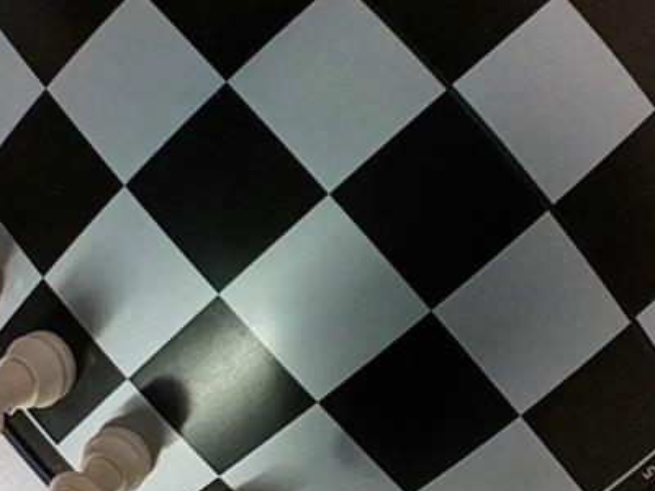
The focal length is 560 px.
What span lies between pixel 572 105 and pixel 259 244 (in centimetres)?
7.1

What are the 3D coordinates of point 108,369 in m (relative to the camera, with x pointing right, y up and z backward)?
(-0.051, -0.029, -0.123)

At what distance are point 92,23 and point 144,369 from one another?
0.080 metres

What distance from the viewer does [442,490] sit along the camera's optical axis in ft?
0.389

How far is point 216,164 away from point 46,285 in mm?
52

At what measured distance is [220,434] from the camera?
12.2 cm

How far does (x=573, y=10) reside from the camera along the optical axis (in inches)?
4.03

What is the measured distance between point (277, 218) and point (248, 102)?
2.5 centimetres

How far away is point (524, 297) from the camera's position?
0.365 feet

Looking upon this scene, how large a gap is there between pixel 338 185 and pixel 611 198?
0.057 m

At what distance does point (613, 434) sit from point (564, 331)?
1.16 inches

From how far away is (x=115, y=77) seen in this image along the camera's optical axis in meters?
0.114

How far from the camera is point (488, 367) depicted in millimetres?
114

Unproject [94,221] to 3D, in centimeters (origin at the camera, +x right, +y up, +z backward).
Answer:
(-5.2, 0.6, -11.9)

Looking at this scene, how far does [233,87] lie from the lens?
11.2 centimetres

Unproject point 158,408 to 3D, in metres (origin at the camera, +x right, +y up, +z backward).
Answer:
(-0.039, -0.038, -0.123)

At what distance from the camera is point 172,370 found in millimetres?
121

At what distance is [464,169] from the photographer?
0.109 m
